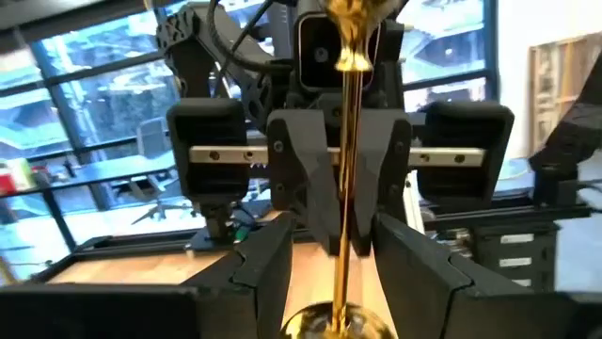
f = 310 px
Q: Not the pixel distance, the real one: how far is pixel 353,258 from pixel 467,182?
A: The distance is about 13.6 inches.
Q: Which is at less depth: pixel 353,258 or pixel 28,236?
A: Pixel 353,258.
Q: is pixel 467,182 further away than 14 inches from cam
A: No.
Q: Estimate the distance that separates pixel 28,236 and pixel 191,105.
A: Somewhere around 168.6 inches.
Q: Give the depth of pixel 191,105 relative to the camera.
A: Looks like 6.8 inches.
